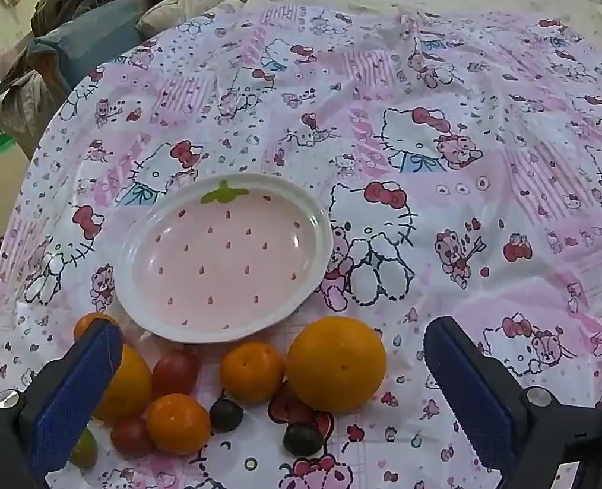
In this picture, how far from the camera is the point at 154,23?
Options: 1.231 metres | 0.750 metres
0.750 metres
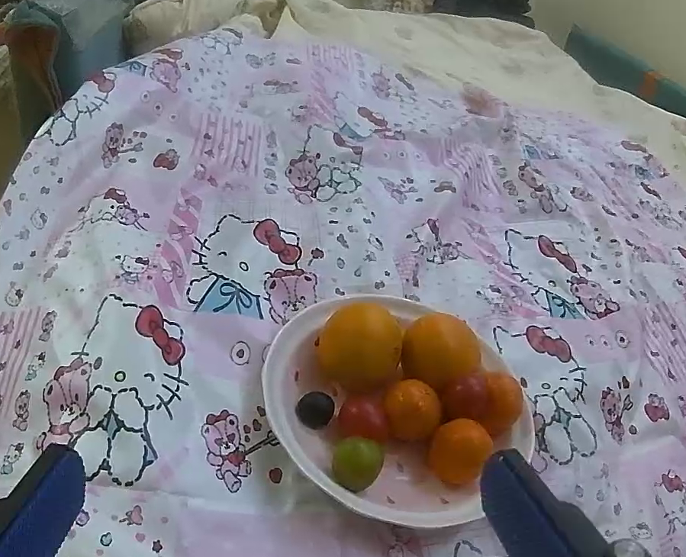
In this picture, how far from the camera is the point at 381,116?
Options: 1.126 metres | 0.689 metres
0.689 metres
